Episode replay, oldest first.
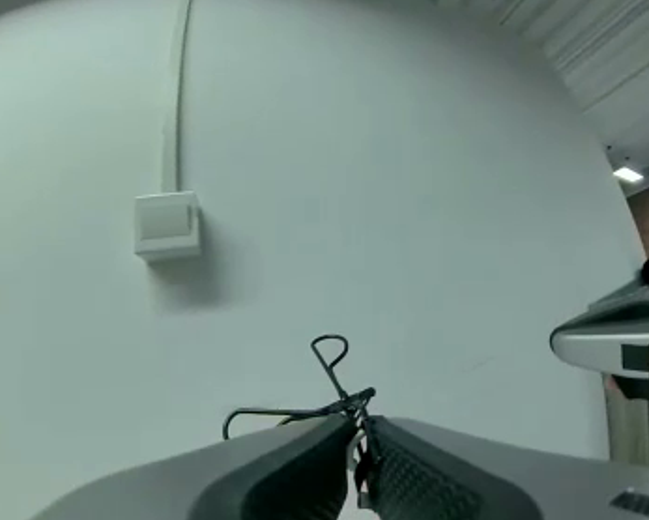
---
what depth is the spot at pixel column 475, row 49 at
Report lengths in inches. Approximately 35.1 inches.
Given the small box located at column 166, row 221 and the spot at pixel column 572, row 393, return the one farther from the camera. The spot at pixel column 572, row 393.
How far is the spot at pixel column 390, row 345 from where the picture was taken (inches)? Approximately 16.9 inches.
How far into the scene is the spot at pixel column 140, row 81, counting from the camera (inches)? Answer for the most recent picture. Approximately 17.7 inches.
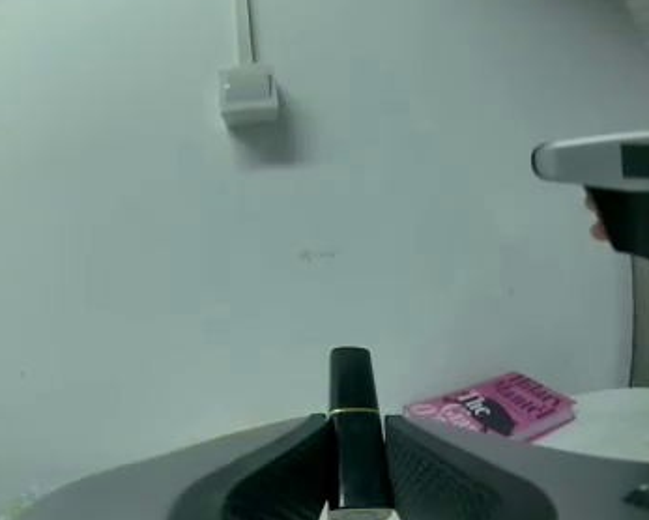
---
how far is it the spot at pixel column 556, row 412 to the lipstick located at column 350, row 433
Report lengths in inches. Approximately 16.0 inches.
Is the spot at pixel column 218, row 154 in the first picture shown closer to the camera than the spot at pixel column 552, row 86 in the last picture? Yes.
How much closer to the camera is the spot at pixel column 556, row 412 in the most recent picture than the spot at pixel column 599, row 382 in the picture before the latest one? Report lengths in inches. 10.5 inches.
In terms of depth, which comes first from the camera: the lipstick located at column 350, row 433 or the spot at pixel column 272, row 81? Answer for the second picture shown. The lipstick located at column 350, row 433.
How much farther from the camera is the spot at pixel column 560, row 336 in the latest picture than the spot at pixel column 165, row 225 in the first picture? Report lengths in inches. 6.4 inches.
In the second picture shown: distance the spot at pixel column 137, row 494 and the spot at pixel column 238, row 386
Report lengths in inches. Approximately 15.9 inches.
